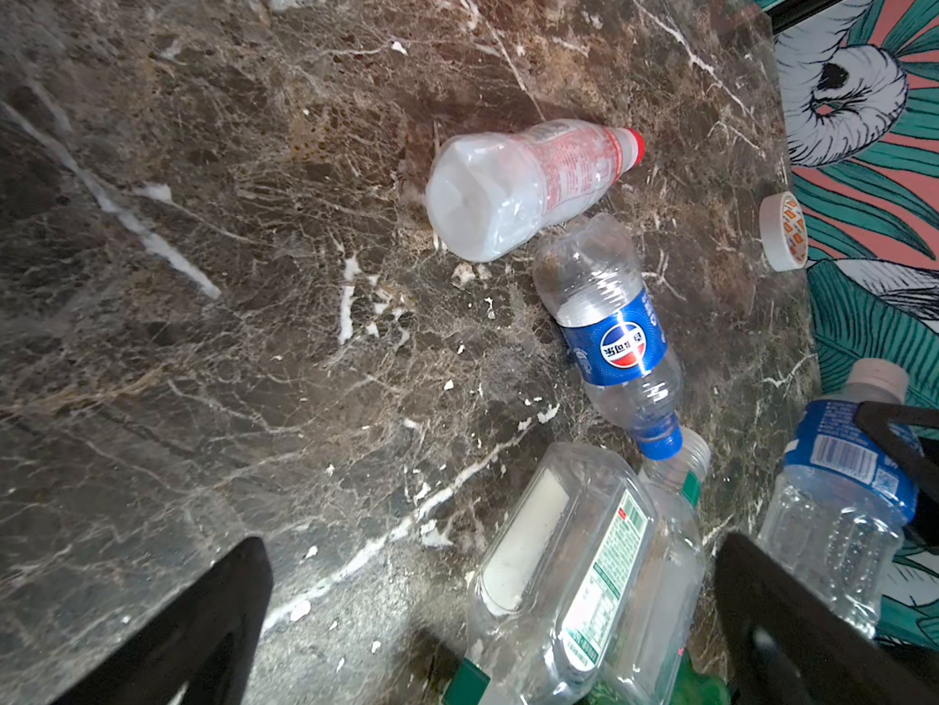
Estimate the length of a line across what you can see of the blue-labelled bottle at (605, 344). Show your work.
True size ≈ 5.3 cm
Opposite edges: (575, 357), (659, 324)
Size in pixels = √((659 - 575)² + (357 - 324)²) = 90 px
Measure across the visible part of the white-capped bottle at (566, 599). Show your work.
True size ≈ 7.2 cm
Opposite edges: (481, 565), (618, 621)
Size in pixels = √((618 - 481)² + (621 - 565)²) = 148 px
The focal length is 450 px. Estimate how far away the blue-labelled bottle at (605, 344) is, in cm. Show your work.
Distance from the camera = focal length × true size / size in pixels = 450 × 5.3 / 90 = 26.5 cm
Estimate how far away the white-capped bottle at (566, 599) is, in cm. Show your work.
Distance from the camera = focal length × true size / size in pixels = 450 × 7.2 / 148 = 21.9 cm
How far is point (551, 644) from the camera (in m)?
0.200
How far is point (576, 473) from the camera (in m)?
0.253
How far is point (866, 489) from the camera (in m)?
0.252
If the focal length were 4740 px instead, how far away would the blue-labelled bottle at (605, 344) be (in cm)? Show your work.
Distance from the camera = focal length × true size / size in pixels = 4740 × 5.3 / 90 = 279.1 cm
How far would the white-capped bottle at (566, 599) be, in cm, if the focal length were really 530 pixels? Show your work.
Distance from the camera = focal length × true size / size in pixels = 530 × 7.2 / 148 = 25.8 cm
